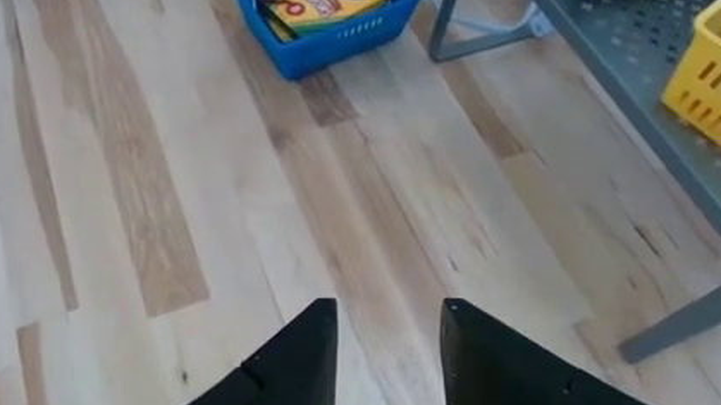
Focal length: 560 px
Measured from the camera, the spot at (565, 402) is 6.4 cm away.
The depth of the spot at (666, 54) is 35.4 cm.
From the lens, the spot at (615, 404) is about 6.4 cm away.
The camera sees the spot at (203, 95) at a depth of 49.7 cm.
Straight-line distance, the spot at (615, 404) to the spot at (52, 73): 54.6 cm.
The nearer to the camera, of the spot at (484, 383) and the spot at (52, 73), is the spot at (484, 383).
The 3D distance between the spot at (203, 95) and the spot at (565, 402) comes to 47.8 cm.
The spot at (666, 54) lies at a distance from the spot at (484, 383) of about 34.4 cm.
